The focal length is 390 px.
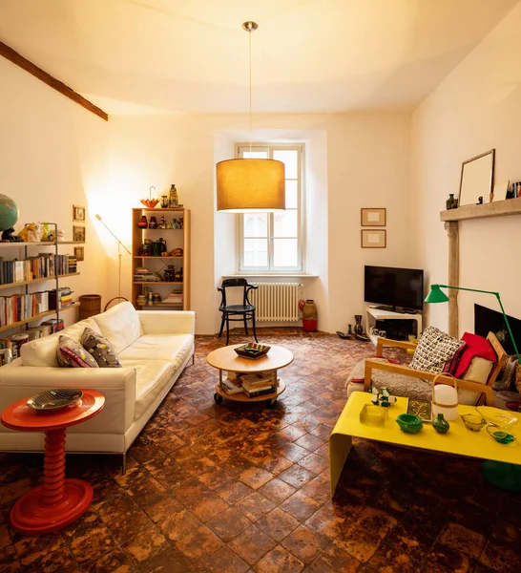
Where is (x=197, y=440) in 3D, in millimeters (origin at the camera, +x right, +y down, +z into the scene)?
(-476, 1156, 2930)

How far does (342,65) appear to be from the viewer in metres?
4.27

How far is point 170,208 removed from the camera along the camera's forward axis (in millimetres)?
5777

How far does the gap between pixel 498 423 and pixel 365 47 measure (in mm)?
3551

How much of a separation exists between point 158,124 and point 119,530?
555 centimetres

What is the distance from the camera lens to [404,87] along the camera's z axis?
4879 millimetres

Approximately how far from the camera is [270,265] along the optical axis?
6.86 metres

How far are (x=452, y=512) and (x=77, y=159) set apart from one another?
5552mm

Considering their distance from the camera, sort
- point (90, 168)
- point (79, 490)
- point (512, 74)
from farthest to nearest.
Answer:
1. point (90, 168)
2. point (512, 74)
3. point (79, 490)

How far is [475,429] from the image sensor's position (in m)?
2.23

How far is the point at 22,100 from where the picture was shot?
4.15 m

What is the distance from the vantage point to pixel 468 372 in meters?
2.70

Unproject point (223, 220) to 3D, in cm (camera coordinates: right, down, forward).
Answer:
(-60, -109, 642)

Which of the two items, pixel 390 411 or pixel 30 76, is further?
pixel 30 76

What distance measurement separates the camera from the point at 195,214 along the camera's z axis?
612 centimetres

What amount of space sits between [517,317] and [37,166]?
506cm

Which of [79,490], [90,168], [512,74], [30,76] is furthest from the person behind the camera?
[90,168]

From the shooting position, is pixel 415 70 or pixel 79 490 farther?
pixel 415 70

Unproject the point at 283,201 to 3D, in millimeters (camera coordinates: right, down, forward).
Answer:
(195, -712, 3256)

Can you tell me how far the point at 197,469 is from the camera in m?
2.56

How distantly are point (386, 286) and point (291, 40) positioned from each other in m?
3.43

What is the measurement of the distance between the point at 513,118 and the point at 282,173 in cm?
202
